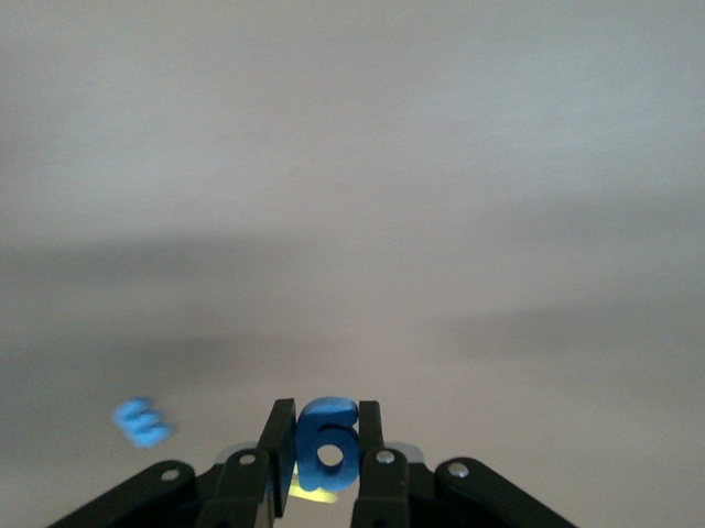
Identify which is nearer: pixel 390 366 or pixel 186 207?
pixel 186 207

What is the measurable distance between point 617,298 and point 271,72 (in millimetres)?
297

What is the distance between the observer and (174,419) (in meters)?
0.337

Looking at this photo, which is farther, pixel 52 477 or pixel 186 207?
pixel 52 477

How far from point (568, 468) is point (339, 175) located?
29.5 centimetres

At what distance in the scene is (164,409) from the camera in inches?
13.22

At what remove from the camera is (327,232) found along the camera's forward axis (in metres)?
0.308

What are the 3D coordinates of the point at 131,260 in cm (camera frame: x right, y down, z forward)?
(-16.5, -0.4, 31.3)

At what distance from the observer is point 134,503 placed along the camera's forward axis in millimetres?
97

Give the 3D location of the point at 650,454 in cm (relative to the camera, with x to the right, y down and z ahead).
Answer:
(23.7, 15.2, 33.9)

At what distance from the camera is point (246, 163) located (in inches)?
11.77

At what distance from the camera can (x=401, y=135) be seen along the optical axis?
29.5 centimetres

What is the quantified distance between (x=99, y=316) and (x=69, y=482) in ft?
0.491

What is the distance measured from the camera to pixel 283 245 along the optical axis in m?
0.310

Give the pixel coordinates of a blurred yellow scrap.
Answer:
(314, 495)

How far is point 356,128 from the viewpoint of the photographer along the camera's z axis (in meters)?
0.294

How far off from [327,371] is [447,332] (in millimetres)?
96

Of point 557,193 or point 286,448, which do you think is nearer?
point 286,448
